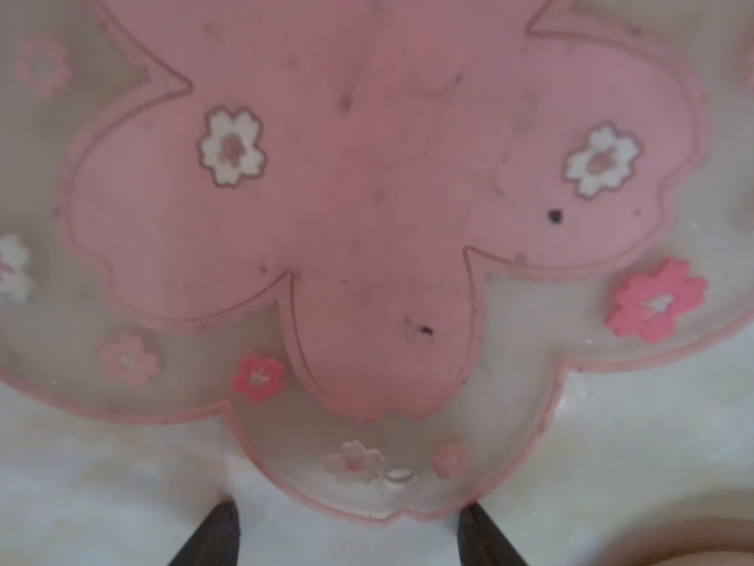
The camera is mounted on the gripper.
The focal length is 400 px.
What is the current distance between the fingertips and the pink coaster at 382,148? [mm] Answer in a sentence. The gap between the jaw tips and the pink coaster at 382,148 is about 78 mm.
